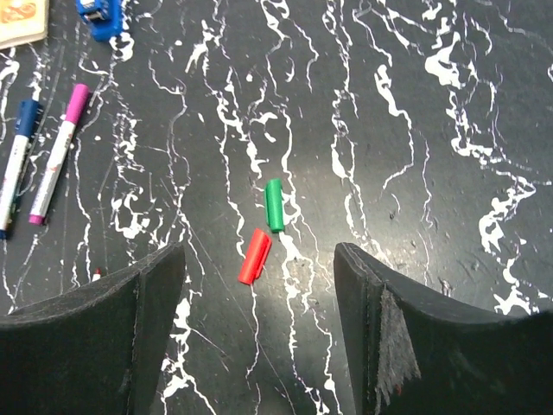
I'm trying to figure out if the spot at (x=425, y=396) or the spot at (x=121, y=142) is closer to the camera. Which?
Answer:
spot at (x=425, y=396)
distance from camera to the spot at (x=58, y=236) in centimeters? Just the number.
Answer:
29.5
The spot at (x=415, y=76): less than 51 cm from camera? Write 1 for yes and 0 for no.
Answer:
1
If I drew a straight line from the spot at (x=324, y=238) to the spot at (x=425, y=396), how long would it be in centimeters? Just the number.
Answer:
19.8
